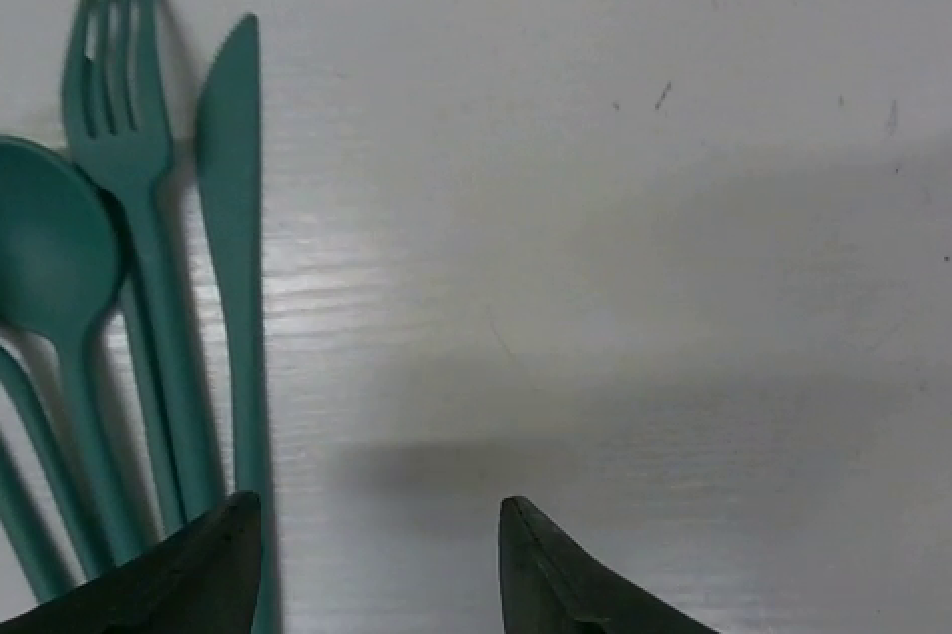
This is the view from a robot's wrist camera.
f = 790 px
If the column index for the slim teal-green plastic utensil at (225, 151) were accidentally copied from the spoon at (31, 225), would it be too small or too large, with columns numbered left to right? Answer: too small
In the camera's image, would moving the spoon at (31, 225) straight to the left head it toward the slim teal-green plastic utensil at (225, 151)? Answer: no
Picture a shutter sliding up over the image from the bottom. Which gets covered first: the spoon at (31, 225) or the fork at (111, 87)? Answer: the spoon
